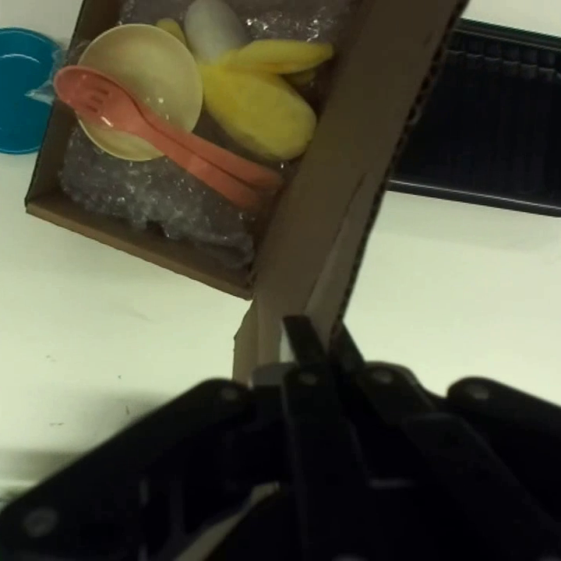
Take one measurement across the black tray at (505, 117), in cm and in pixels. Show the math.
True span ≈ 15.3 cm
Edges: (491, 206), (526, 31)
Span in the image = √((526 − 491)² + (206 − 31)²) = 178 px
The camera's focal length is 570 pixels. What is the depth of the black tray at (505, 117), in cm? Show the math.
Depth = focal length × true span ÷ span in the image = 570 × 15.3 ÷ 178 = 49.0 cm
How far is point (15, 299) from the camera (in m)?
0.461
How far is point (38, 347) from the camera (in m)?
0.462
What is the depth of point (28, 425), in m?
0.461
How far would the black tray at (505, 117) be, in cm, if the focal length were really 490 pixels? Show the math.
Depth = focal length × true span ÷ span in the image = 490 × 15.3 ÷ 178 = 42.1 cm
